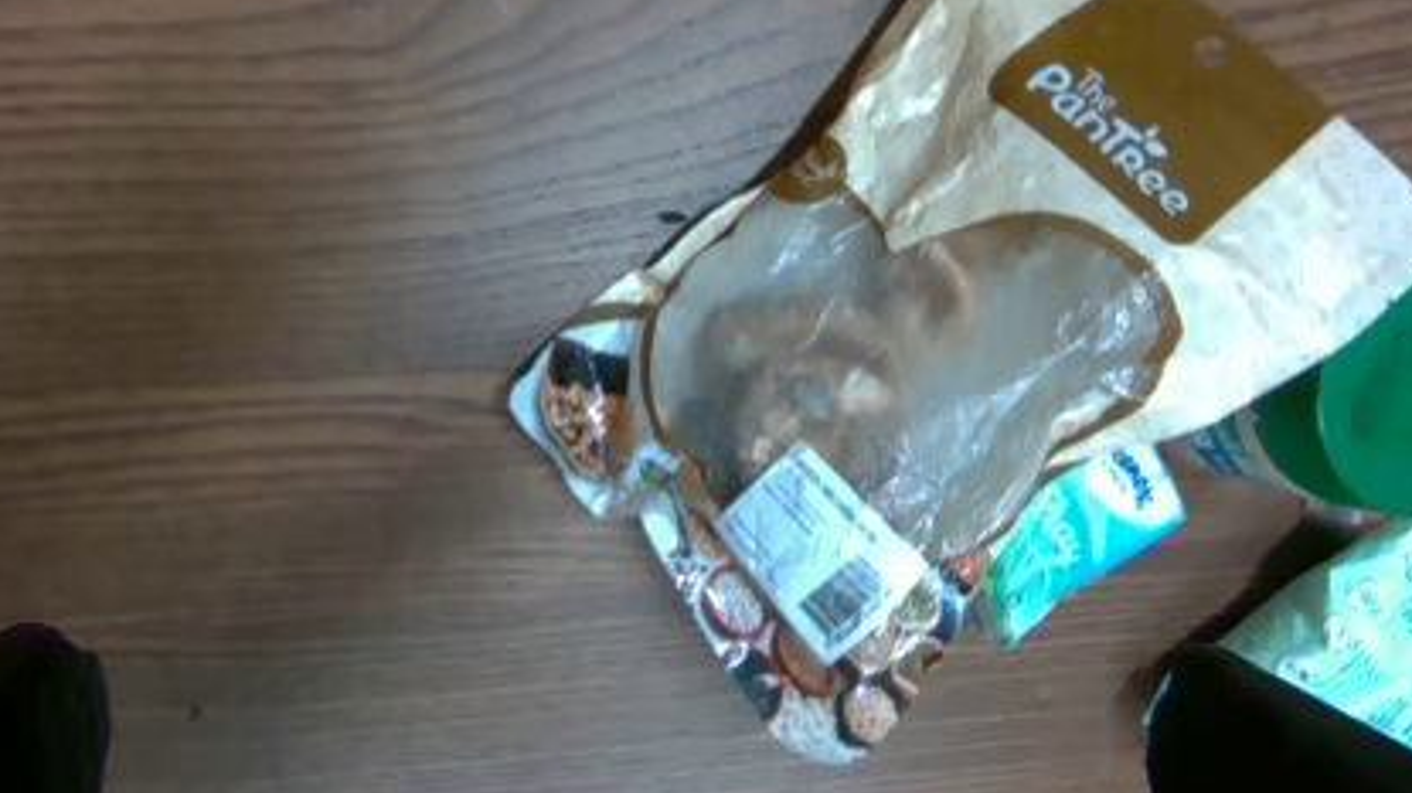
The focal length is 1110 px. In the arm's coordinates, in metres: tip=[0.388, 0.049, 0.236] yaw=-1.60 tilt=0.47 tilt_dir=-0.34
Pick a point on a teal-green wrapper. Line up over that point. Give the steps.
Teal-green wrapper: at (1389, 634)
Where the gripper would land: (493, 406)
Error right in the image ≈ 0.280 m
Error up in the image ≈ -0.071 m
Image right, in the arm's axes = (cos(yaw), sin(yaw)) = (cos(-1.60), sin(-1.60)) = (-0.029, -1.000)
Image up, in the arm's axes = (-sin(yaw), cos(yaw)) = (1.000, -0.029)
Move = error right × image right + error up × image up = 0.280 × (-0.029, -1.000) + (-0.071) × (1.000, -0.029) = (-0.079, -0.278) m
New position = tip + move = (0.388, 0.049) + (-0.079, -0.278) = (0.309, -0.229) m
Length of the move = √((-0.079)² + (-0.278)²) = 0.289 m
Lined up already (within 0.02 m)? 0.289 ≥ 0.02, so no
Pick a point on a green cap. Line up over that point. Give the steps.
Green cap: at (1400, 423)
Where the gripper would land: (493, 406)
Error right in the image ≈ 0.232 m
Error up in the image ≈ 0.002 m
Image right, in the arm's axes = (cos(yaw), sin(yaw)) = (cos(-1.60), sin(-1.60)) = (-0.029, -1.000)
Image up, in the arm's axes = (-sin(yaw), cos(yaw)) = (1.000, -0.029)
Move = error right × image right + error up × image up = 0.232 × (-0.029, -1.000) + 0.002 × (1.000, -0.029) = (-0.005, -0.232) m
New position = tip + move = (0.388, 0.049) + (-0.005, -0.232) = (0.383, -0.183) m
Length of the move = √((-0.005)² + (-0.232)²) = 0.232 m
Lined up already (within 0.02 m)? 0.232 ≥ 0.02, so no
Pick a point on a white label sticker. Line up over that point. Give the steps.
White label sticker: at (814, 542)
Where the gripper would land: (493, 406)
Error right in the image ≈ 0.082 m
Error up in the image ≈ -0.032 m
Image right, in the arm's axes = (cos(yaw), sin(yaw)) = (cos(-1.60), sin(-1.60)) = (-0.029, -1.000)
Image up, in the arm's axes = (-sin(yaw), cos(yaw)) = (1.000, -0.029)
Move = error right × image right + error up × image up = 0.082 × (-0.029, -1.000) + (-0.032) × (1.000, -0.029) = (-0.034, -0.081) m
New position = tip + move = (0.388, 0.049) + (-0.034, -0.081) = (0.354, -0.032) m
Length of the move = √((-0.034)² + (-0.081)²) = 0.088 m
Lined up already (within 0.02 m)? 0.088 ≥ 0.02, so no
